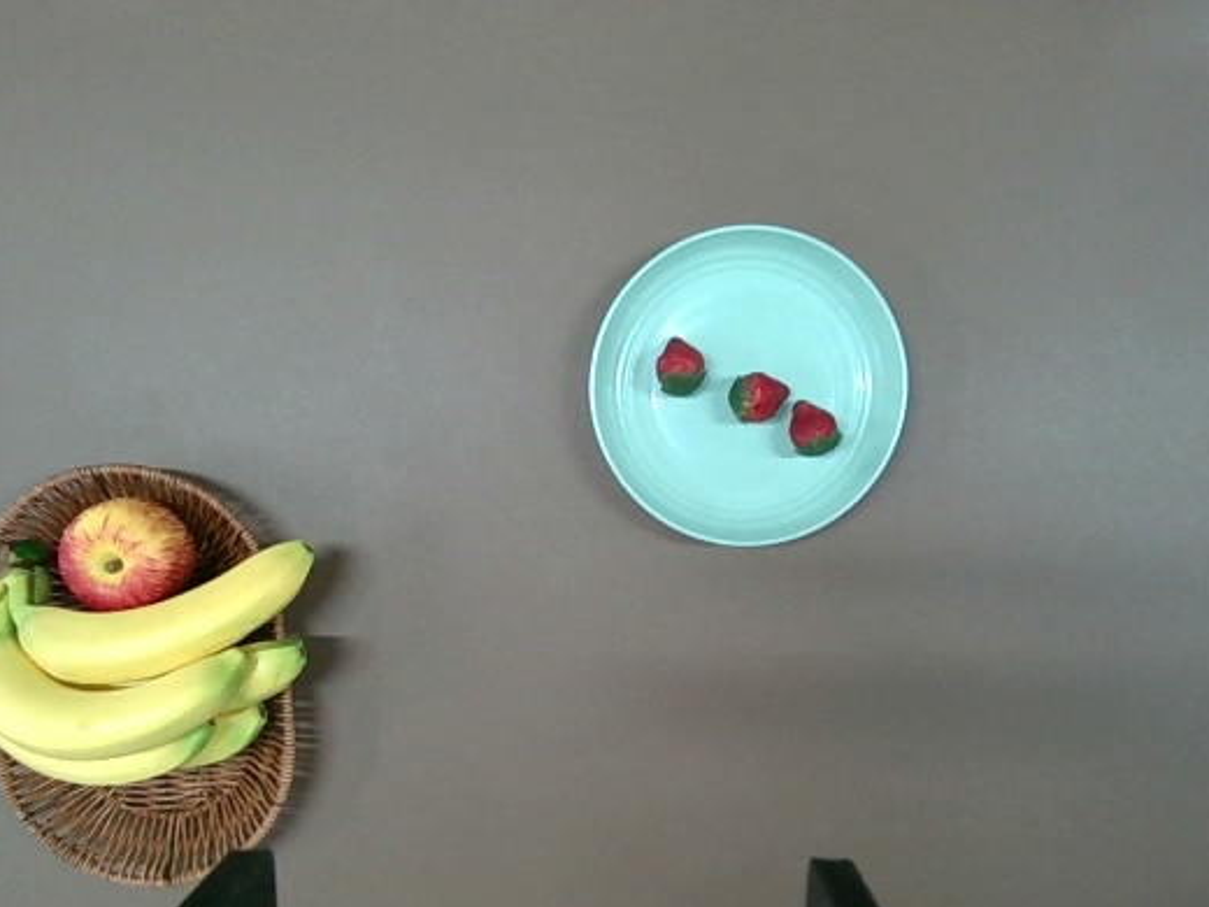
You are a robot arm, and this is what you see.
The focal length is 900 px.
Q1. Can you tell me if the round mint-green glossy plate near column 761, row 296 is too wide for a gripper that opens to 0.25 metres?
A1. no

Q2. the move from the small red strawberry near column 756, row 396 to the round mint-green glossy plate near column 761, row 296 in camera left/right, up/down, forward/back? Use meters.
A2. 0.007 to the right, 0.068 up, 0.022 forward

